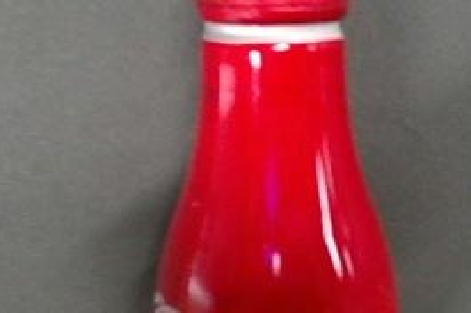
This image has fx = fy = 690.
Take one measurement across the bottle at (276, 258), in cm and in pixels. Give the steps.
Physical span ≈ 4.8 cm
Opposite edges: (162, 258), (388, 258)
Apparent span = 388 - 162 = 226 px
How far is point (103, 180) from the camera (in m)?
0.159
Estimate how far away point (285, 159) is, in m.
0.133
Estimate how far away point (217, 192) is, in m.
0.136
